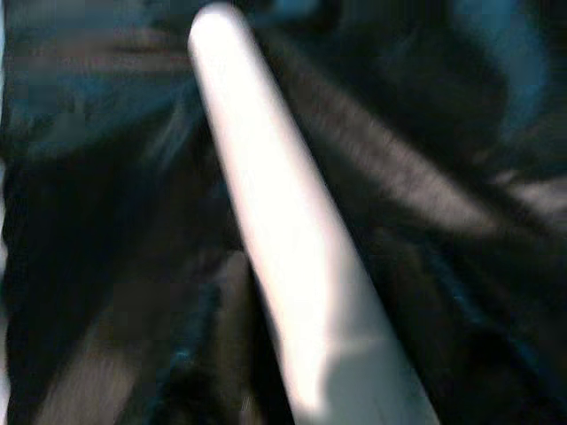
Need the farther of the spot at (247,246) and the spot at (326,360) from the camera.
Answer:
the spot at (247,246)
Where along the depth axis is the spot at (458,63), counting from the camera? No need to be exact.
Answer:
138 mm
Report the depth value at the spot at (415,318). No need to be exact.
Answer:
76 mm
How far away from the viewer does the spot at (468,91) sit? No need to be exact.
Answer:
131 mm
